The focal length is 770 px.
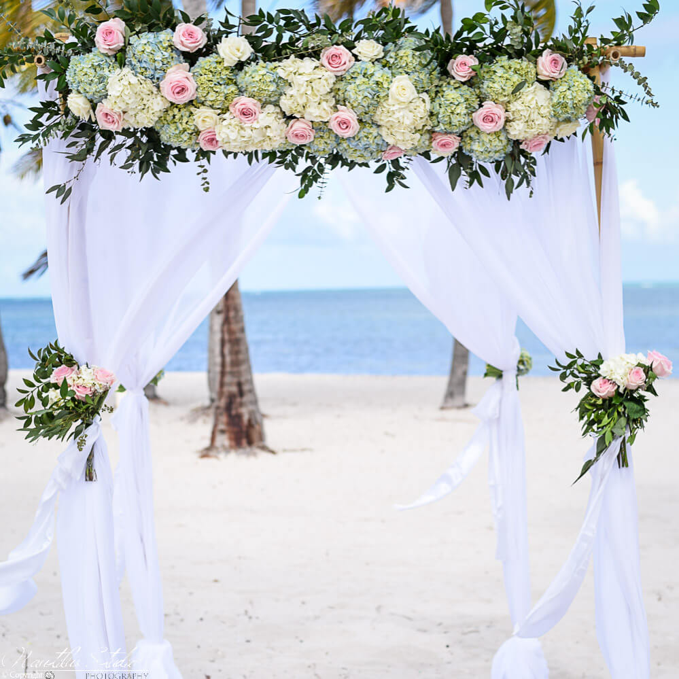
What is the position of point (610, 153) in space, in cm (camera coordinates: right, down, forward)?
(95, -65, 270)

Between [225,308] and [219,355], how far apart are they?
439mm

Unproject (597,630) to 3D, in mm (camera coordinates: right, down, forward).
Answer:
(906, 1021, 2707)

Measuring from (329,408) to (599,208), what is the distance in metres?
7.15

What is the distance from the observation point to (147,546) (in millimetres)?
2830

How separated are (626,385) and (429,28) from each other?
1.36 m

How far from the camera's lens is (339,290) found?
233ft

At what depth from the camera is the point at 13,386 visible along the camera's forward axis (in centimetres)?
1204

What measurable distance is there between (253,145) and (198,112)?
0.66 ft

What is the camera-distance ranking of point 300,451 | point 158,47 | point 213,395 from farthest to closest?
point 213,395 → point 300,451 → point 158,47

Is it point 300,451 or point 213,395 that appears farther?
point 213,395

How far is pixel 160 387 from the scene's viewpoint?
12.5 meters

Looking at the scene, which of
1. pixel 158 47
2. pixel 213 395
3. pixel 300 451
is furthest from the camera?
pixel 213 395

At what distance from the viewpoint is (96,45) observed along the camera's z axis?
2.47 metres

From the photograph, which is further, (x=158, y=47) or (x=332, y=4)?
(x=332, y=4)

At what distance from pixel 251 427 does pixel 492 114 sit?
5.06 m

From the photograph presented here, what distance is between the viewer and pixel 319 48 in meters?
2.46

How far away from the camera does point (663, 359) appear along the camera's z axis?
2652 millimetres

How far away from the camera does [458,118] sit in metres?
2.44

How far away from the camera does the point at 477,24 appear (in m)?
2.46

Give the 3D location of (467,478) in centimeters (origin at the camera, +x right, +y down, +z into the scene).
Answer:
(103, 113, 625)

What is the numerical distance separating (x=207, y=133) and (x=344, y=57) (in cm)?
50

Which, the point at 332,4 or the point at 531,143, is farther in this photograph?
the point at 332,4
